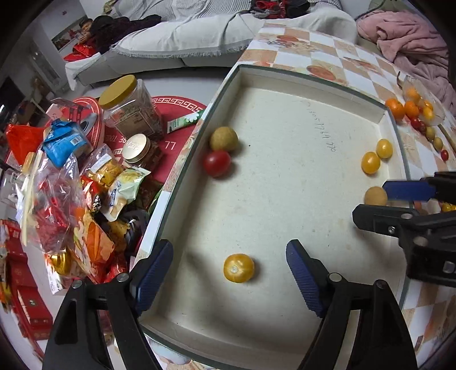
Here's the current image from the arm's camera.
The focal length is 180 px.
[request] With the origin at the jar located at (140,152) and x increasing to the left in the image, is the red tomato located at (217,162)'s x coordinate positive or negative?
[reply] Negative.
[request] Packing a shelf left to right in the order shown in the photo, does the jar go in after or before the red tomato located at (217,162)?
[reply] Before.
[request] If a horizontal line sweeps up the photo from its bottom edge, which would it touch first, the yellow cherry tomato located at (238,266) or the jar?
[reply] The yellow cherry tomato.
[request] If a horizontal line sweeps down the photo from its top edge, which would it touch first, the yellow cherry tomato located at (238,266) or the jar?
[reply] The jar.
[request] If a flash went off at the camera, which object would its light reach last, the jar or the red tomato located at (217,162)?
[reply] The jar.
